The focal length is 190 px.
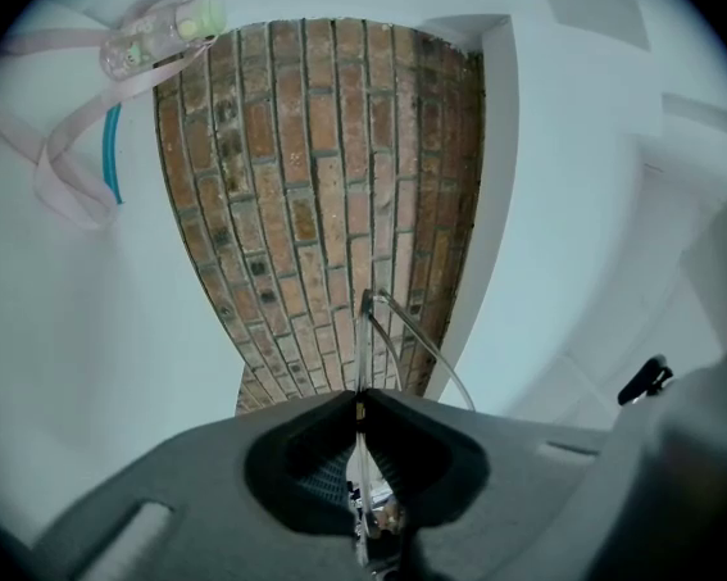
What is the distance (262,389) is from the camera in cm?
63.4

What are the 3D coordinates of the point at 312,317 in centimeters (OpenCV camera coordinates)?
(-14.4, 7.5, 52.8)

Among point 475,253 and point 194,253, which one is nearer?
point 194,253

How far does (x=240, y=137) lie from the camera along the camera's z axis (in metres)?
0.278

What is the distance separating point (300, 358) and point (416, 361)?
1.639ft

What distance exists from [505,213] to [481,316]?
0.278m

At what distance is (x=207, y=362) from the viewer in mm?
358

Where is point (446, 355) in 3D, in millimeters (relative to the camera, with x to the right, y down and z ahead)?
(320, 249, 683)

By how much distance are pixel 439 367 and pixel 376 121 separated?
0.873 metres

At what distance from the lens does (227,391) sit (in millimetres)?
410

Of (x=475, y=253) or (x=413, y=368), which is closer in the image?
(x=475, y=253)

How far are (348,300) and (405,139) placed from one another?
1.384ft

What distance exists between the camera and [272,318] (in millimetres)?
494

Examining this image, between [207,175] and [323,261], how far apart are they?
1.024ft

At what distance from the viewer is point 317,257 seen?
0.445 metres

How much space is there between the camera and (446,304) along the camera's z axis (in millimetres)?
664

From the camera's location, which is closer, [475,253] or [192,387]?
[192,387]

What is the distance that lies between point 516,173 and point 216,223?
619mm

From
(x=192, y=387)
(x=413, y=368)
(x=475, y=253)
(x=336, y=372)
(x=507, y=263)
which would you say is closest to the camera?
(x=192, y=387)

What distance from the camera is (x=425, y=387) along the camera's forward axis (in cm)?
100.2

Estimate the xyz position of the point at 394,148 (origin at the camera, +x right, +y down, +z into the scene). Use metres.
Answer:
(0.066, -0.308, 0.365)

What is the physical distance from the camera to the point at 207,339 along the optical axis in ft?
1.236

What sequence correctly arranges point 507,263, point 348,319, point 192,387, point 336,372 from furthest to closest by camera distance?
point 336,372
point 348,319
point 507,263
point 192,387
